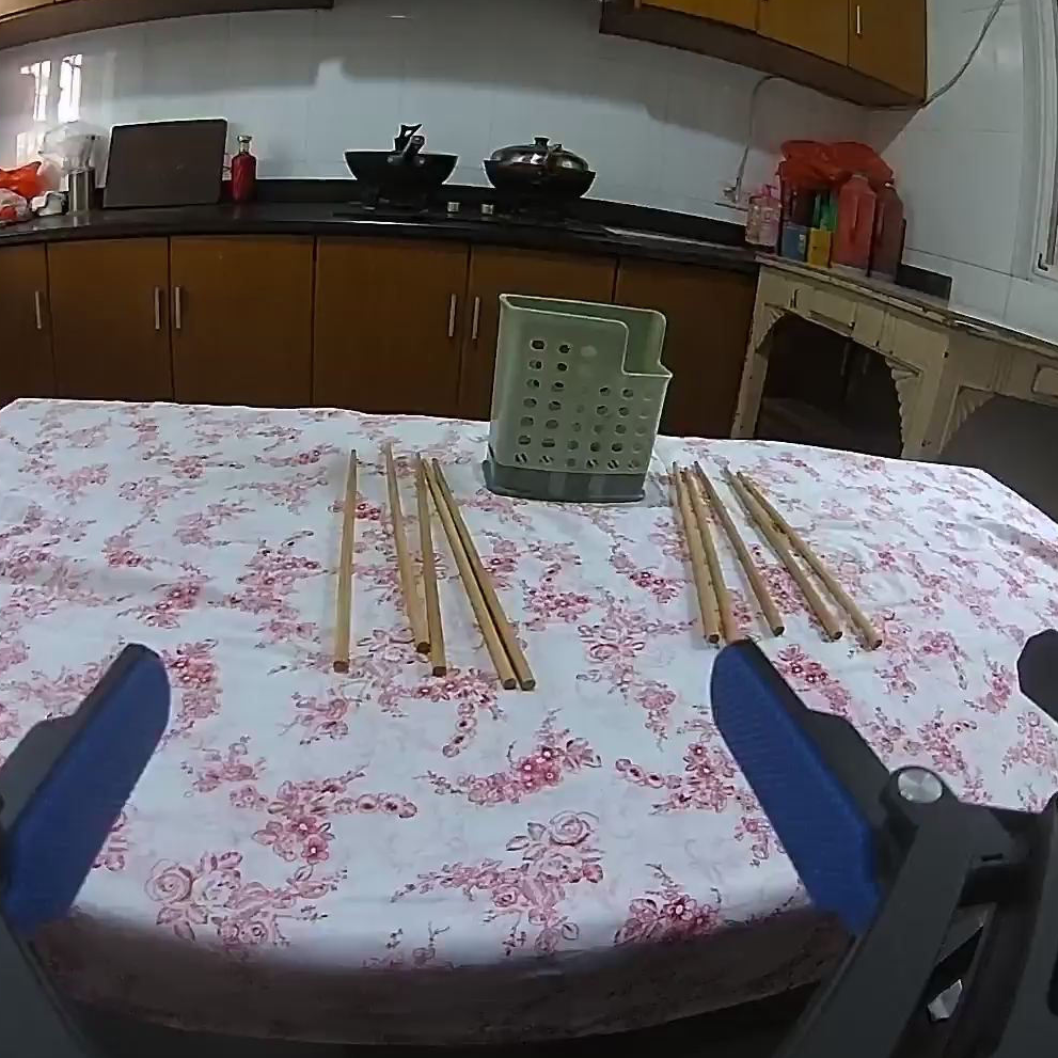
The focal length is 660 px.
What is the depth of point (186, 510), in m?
0.437
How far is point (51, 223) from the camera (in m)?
1.599
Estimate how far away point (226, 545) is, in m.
0.403
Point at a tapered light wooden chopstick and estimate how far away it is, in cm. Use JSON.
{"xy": [839, 594], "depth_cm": 39.4}
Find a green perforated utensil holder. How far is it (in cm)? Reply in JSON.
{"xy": [579, 377], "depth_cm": 46.7}
